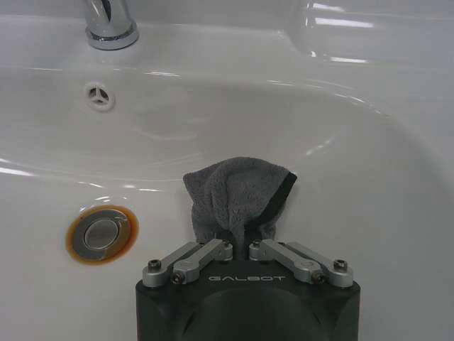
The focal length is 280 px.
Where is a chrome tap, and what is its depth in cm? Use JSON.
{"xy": [111, 30], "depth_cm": 25.4}
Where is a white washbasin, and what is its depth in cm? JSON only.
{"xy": [122, 152], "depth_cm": 29.0}
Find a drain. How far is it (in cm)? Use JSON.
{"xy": [100, 99], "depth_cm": 25.6}
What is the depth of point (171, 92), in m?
0.252
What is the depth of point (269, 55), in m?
0.269
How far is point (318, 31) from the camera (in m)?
0.272
